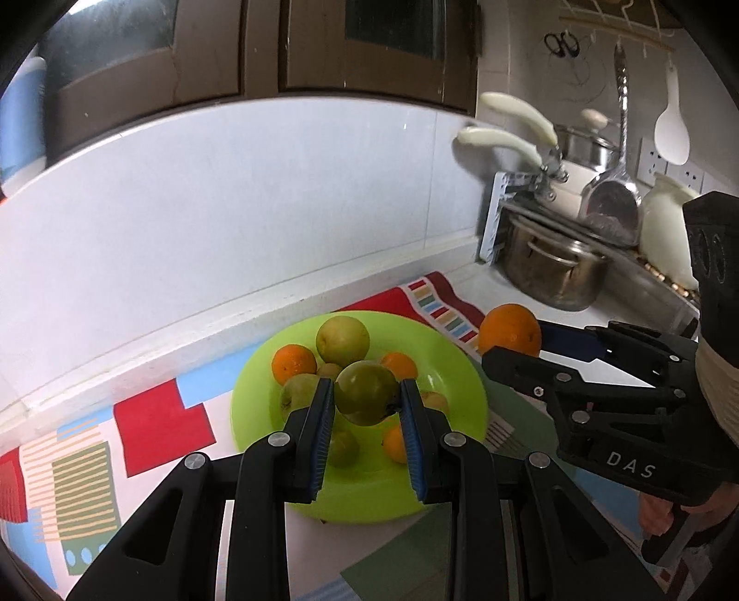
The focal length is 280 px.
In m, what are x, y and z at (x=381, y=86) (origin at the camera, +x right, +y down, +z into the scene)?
(0.020, -0.301, 0.286)

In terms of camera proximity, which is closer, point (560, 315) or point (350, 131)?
point (350, 131)

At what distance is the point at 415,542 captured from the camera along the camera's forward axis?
0.485 feet

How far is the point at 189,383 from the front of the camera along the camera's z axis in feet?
0.778

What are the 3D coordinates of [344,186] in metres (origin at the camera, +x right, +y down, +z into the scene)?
(-0.023, -0.133, 0.275)

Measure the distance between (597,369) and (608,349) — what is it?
0.744 ft

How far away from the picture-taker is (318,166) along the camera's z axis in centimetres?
24.6

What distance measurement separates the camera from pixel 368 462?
0.197 meters

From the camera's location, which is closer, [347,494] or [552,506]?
[552,506]

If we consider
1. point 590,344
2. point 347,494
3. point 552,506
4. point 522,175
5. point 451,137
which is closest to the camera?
point 552,506

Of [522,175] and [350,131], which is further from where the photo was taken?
[522,175]

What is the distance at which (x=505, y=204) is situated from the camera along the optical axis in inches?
14.88

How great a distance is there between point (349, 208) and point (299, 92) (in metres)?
0.154

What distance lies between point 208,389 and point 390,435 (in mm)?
179

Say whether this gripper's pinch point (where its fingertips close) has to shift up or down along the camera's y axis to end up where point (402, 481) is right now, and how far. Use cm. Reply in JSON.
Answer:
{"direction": "down", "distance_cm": 8.6}

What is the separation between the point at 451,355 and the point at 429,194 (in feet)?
0.716

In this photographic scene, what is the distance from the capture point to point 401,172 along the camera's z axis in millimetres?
306

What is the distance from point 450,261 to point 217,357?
13.96 inches

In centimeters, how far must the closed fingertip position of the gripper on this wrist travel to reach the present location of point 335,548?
12.8

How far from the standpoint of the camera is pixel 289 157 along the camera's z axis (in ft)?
0.735

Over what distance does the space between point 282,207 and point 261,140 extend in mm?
69

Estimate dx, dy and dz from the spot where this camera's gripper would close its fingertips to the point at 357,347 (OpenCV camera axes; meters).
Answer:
(-0.007, -0.004, 0.128)

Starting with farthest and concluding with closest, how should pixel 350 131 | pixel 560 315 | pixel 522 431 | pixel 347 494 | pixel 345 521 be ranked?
pixel 560 315, pixel 350 131, pixel 522 431, pixel 347 494, pixel 345 521

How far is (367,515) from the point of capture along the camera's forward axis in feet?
0.500

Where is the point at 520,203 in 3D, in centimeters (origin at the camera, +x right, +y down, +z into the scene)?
(23.7, -16.9, 36.6)

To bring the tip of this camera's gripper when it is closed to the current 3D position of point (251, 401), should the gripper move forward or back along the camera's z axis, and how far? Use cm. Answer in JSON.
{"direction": "forward", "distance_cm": 9.3}

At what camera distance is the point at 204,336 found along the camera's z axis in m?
0.249
